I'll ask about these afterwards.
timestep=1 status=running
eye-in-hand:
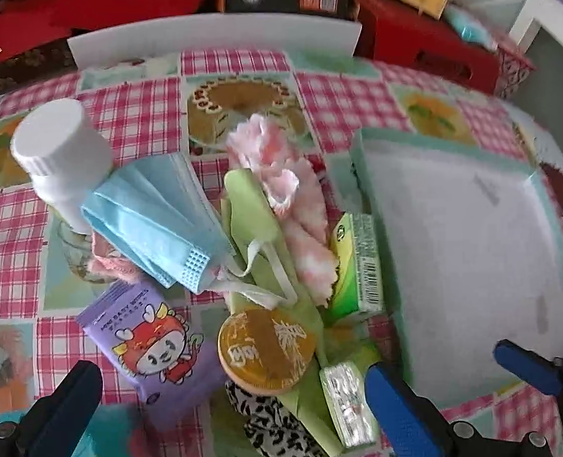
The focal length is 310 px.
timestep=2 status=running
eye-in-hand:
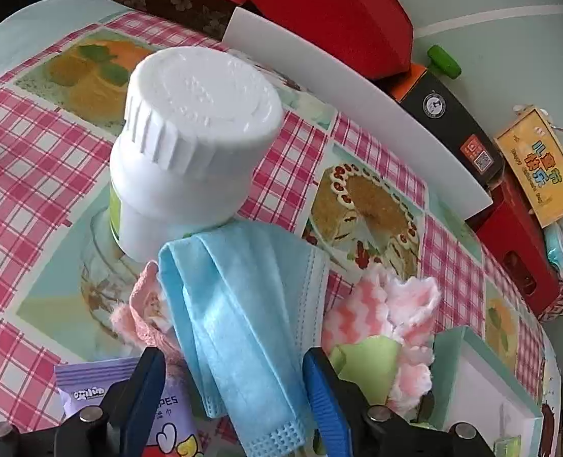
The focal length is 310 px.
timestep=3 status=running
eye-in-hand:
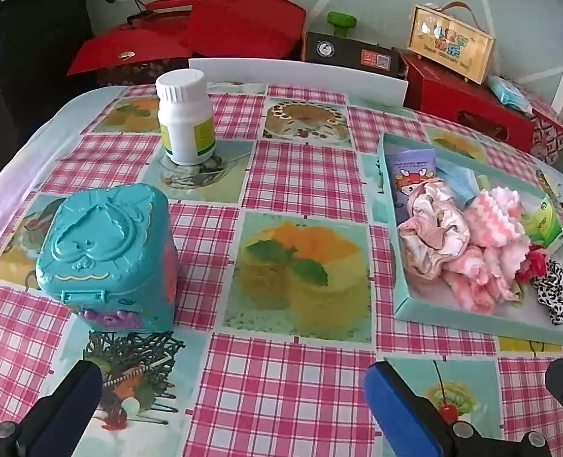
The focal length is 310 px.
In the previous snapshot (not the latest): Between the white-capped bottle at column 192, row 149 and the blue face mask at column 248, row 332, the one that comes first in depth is the white-capped bottle.
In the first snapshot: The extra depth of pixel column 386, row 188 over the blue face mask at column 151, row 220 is 4 inches.
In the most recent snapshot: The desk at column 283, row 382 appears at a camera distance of 7 inches.
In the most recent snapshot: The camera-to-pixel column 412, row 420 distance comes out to 3 inches.
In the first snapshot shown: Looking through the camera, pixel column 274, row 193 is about 7 inches away.
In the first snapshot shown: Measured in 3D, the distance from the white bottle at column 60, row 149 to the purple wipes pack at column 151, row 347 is 5 inches.
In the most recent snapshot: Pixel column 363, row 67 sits 20 inches from the camera.
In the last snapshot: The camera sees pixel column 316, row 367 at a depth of 8 inches.
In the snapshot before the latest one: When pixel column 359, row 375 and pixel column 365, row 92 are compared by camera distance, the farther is pixel column 365, row 92.
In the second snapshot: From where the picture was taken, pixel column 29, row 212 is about 5 inches away.
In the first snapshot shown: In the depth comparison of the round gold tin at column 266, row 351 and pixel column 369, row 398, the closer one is pixel column 369, row 398.
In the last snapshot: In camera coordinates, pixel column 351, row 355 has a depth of 8 inches.
